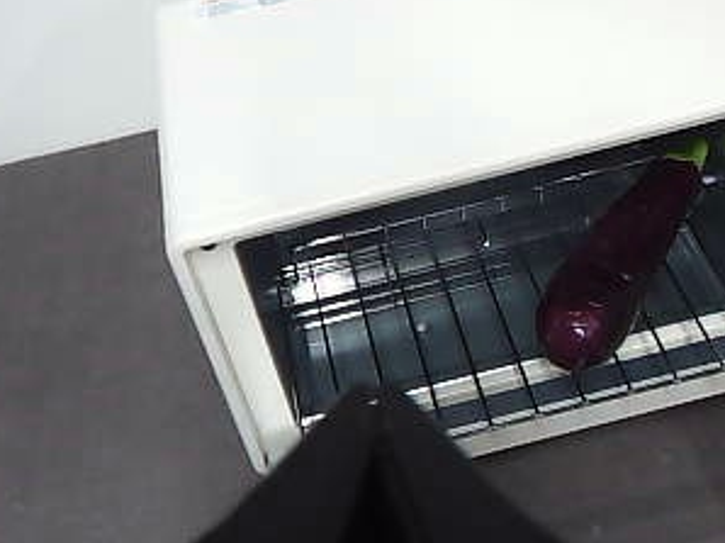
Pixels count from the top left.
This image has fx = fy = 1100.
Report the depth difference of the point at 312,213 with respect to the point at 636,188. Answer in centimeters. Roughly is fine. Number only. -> -11
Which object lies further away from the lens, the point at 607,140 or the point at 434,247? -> point at 434,247
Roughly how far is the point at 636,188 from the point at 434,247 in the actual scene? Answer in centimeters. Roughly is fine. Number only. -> 15
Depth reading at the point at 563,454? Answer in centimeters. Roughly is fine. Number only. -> 62
